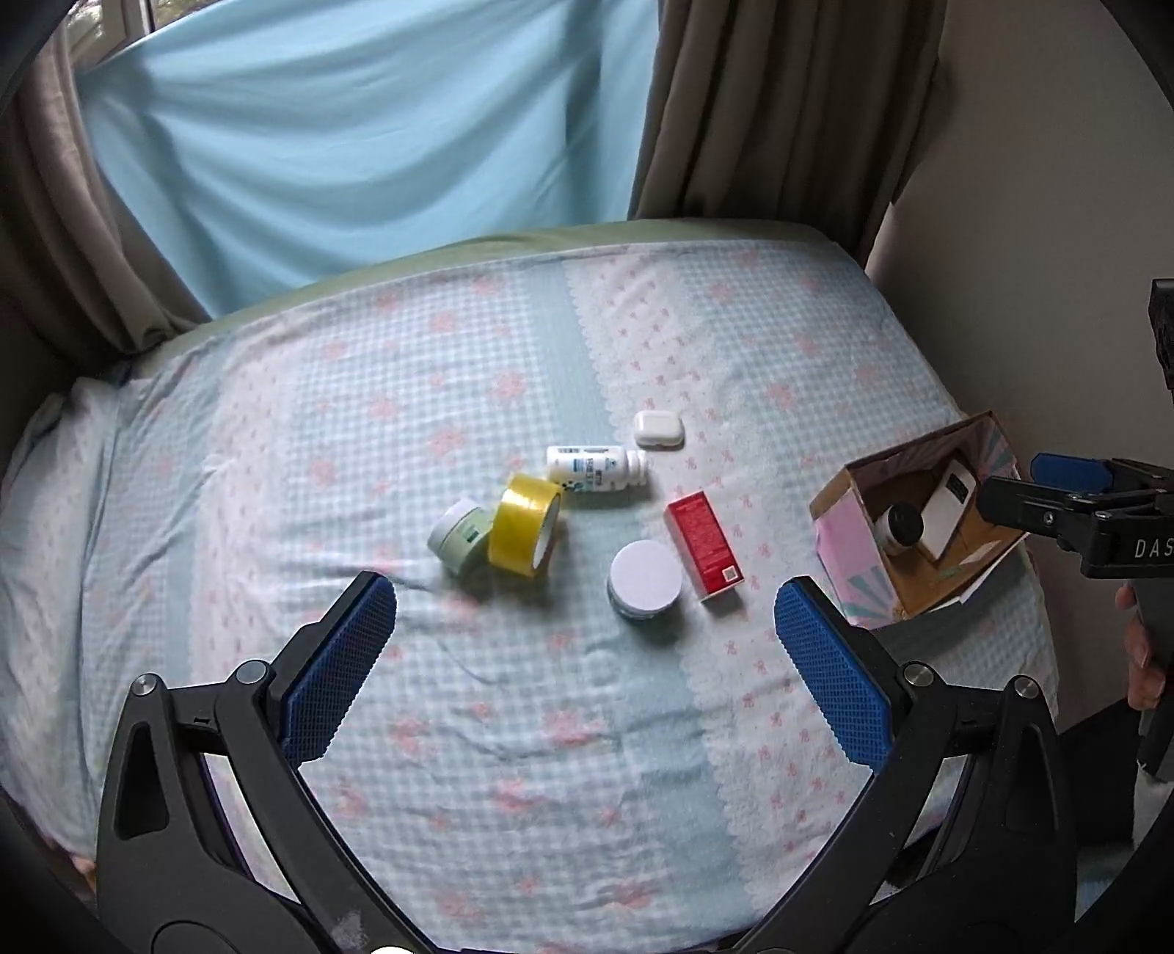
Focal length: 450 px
### Judging by the image, how wide do you think the white vitamin bottle is?
4.8 cm

### In the actual world, the white vitamin bottle @ column 577, row 468 is how far from the light blue checked cover @ column 544, row 773?
31.2 cm

### real length of the white vitamin bottle?
10.6 cm

### Is the white vitamin bottle nearer to the camera than the yellow tape roll, or the other way round?
the yellow tape roll

### How far back from the lens is the light blue checked cover?
34.5 cm

